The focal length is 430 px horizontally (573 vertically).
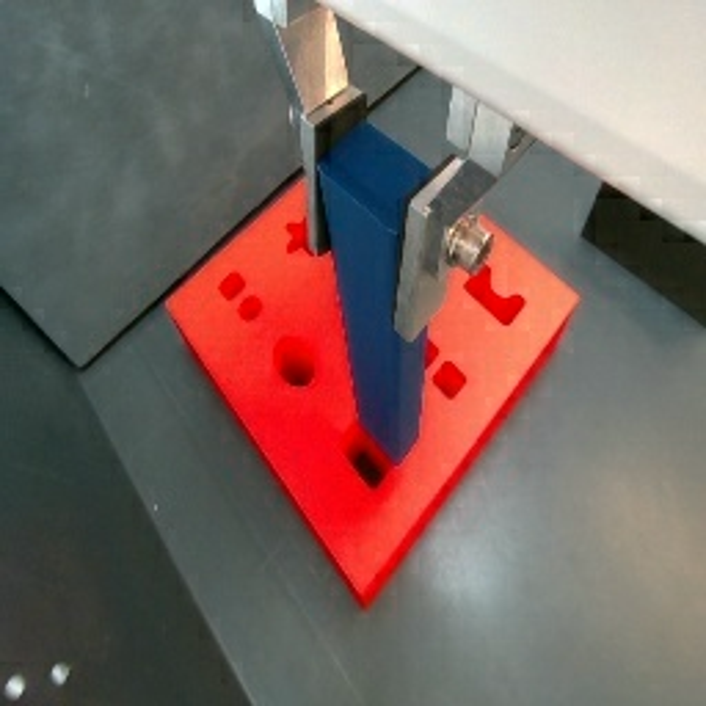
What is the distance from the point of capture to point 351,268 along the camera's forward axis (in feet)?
0.500

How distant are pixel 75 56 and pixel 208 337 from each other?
0.714 ft

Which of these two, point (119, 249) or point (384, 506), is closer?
point (384, 506)

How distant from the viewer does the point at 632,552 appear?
0.294m

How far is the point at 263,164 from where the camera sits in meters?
0.441

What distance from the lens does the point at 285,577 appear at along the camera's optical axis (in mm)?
303

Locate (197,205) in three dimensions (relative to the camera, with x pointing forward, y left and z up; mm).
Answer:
(414, 142, 109)

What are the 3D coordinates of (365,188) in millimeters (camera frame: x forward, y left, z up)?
(129, -6, 37)

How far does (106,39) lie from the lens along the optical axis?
14.47 inches

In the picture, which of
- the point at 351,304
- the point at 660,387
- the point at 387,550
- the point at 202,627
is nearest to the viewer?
the point at 351,304

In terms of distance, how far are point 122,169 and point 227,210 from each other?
0.095m

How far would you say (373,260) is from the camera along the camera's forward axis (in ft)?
0.451

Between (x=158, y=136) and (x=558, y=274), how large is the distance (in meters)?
0.377

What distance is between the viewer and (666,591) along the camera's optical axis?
0.930ft

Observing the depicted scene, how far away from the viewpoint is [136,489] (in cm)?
33.7

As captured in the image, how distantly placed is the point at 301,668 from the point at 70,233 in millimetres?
323

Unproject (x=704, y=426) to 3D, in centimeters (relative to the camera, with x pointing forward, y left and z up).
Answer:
(32.6, -27.4, -4.0)

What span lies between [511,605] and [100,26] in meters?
0.471

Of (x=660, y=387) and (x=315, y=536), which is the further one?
(x=660, y=387)

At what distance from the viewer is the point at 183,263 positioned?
41.2 cm

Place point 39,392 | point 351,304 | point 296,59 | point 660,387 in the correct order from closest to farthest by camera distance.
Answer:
point 296,59, point 351,304, point 39,392, point 660,387

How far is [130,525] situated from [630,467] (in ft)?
1.193

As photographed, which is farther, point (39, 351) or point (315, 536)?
point (39, 351)
